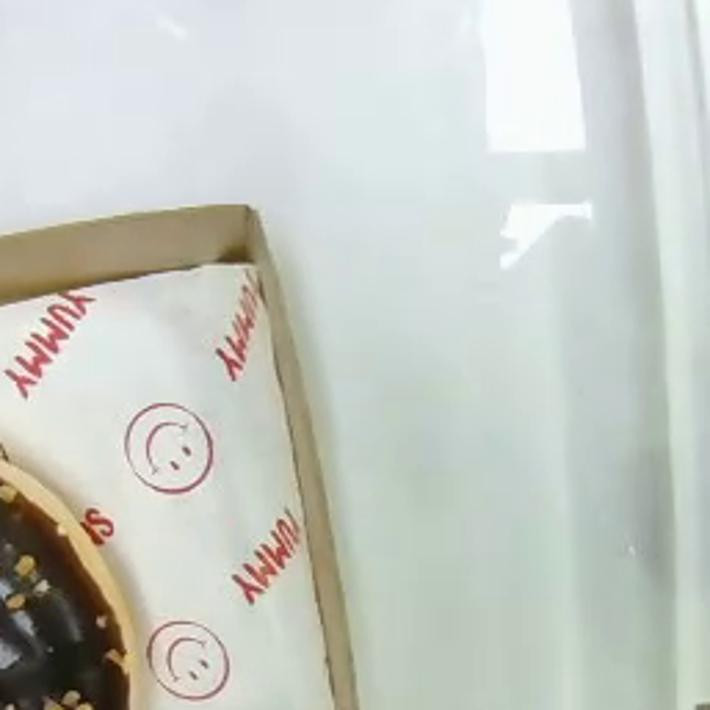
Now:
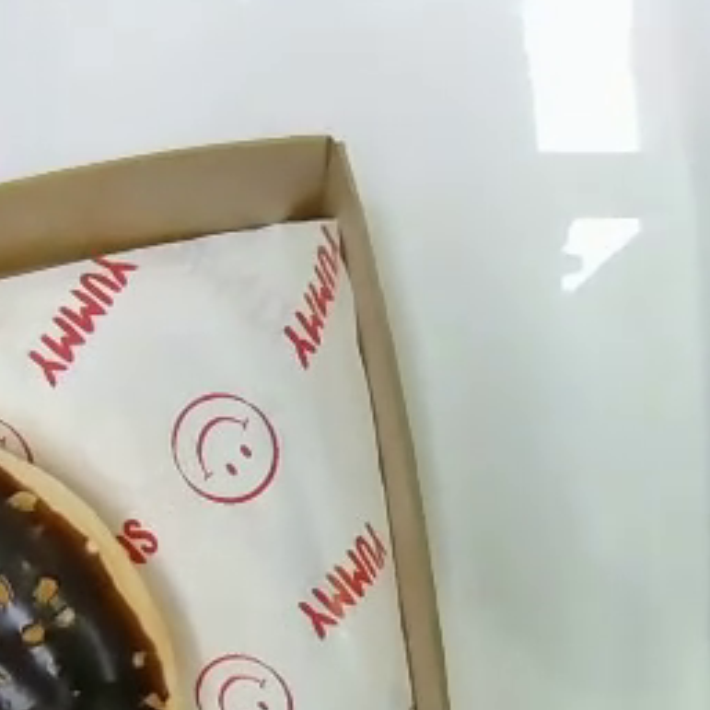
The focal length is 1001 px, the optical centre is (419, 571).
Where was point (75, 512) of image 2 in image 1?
[47, 502]
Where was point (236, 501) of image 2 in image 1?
[178, 491]
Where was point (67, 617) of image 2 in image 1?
[43, 588]
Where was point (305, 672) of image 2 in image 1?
[238, 634]
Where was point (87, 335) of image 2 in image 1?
[53, 356]
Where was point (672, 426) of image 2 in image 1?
[534, 424]
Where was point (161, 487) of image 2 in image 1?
[116, 481]
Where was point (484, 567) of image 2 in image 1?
[383, 543]
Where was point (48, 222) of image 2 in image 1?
[22, 265]
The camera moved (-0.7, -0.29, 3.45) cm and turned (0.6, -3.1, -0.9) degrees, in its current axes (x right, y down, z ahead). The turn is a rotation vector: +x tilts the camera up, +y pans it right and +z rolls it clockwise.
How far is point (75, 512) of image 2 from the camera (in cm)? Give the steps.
In image 1: (47, 502)
Lens distortion: too large to triangulate
Depth ~ 14.9 cm
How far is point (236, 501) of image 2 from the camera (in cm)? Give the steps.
In image 1: (178, 491)
Lens distortion: small
With the camera's turn undone = (178, 491) rotated by (-0.6, 3.1, 0.9) degrees = (236, 499)
Parallax in y = 499 - 501 = -2 px, too small to triangulate
Depth ~ 15.9 cm
